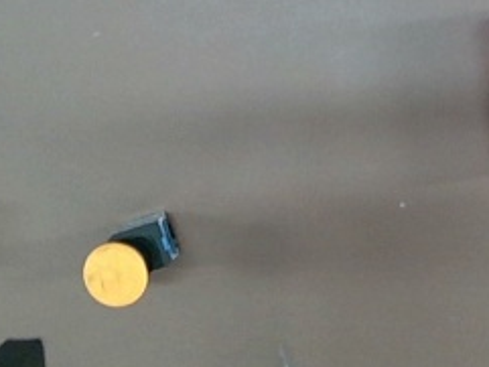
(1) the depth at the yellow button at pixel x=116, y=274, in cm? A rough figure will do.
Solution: Around 46 cm.
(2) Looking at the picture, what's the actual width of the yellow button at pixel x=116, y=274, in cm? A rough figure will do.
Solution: Something like 4 cm.
